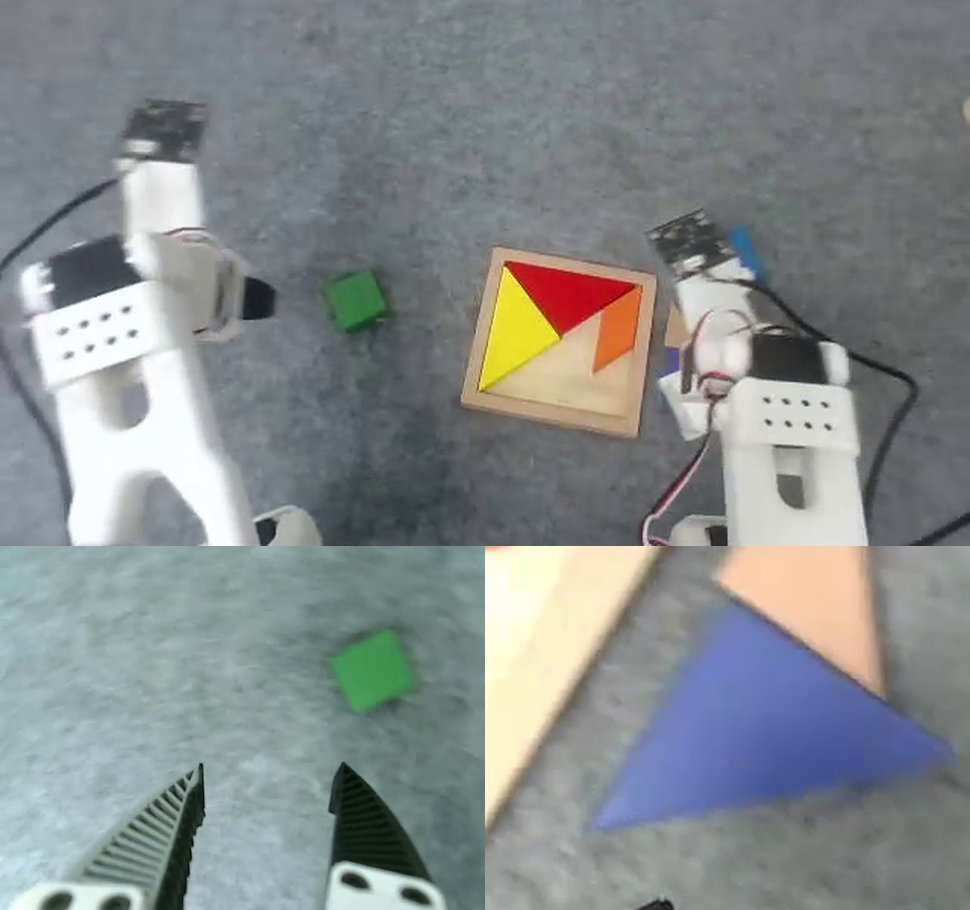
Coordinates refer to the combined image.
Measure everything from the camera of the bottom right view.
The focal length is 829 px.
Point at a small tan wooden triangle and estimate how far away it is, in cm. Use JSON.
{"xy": [814, 550], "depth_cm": 13.6}
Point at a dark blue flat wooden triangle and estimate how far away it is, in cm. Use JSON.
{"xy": [753, 724], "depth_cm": 14.3}
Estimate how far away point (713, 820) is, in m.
0.156
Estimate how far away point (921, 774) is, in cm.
15.6
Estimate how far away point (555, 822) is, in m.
0.154
